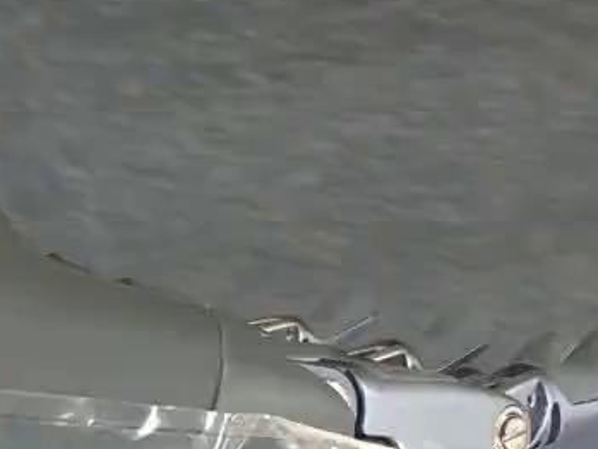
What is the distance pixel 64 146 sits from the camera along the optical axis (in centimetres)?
108.3

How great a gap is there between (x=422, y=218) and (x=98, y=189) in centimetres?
45.7

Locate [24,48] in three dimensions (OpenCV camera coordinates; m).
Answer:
(-0.354, -0.234, 1.042)

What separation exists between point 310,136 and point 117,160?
0.880 ft

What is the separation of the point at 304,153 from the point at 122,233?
28.5 cm

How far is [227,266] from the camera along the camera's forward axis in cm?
112.7

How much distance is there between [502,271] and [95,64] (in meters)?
0.646

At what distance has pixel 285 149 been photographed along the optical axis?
1.057 meters

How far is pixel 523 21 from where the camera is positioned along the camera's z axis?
0.964m

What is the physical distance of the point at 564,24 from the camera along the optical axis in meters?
0.962

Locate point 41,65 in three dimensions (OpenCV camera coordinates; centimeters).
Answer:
(-33.4, -21.3, 104.7)

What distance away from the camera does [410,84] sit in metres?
1.009

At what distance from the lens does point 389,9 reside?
3.198 feet

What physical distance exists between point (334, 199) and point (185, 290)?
0.259 metres

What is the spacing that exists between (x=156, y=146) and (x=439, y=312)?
48.0 cm

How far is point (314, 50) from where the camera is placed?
1.004m

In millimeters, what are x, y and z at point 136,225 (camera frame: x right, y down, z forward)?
(-224, -1, 1115)

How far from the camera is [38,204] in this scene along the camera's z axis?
1.119 meters
